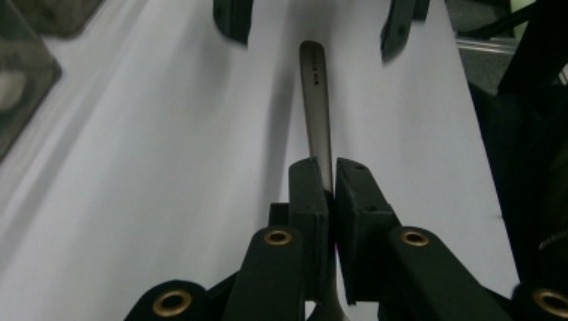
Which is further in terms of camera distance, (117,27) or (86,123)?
(117,27)

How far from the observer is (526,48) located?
0.38 meters

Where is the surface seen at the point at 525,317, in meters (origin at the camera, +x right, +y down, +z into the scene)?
(0.038, 0.025, 0.049)

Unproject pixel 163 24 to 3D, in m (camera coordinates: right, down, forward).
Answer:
(-0.087, -0.098, 0.238)

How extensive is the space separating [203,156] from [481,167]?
0.16 m

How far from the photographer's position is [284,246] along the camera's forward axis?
6.4cm

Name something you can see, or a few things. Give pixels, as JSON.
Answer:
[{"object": "long handle", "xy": [317, 98]}]

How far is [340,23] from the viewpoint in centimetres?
24.3

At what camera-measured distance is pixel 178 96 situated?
0.20 meters

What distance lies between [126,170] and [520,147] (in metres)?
0.30

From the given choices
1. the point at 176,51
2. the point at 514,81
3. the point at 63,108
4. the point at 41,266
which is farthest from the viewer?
the point at 514,81

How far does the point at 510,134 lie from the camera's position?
0.28 m

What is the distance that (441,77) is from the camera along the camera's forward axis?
8.54 inches

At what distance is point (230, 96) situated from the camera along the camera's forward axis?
20.3 centimetres

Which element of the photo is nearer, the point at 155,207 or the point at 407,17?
the point at 407,17

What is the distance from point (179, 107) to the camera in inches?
7.80

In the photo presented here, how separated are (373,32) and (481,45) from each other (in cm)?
134.4

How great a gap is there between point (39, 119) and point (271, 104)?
5.22 inches
